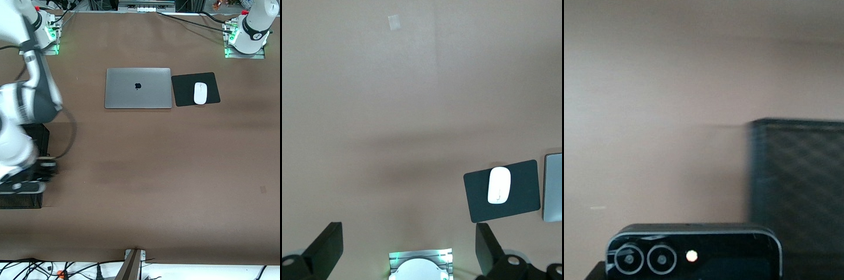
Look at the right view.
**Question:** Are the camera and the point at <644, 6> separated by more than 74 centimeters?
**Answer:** no

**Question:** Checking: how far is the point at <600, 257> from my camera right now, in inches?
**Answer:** 15.2 inches

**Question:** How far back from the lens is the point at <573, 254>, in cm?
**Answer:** 38.4 centimeters

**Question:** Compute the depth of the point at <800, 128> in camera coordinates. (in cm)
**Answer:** 38.7 centimeters

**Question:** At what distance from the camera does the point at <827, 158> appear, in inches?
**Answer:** 15.3 inches

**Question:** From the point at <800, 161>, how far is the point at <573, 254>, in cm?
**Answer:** 28.4 centimeters

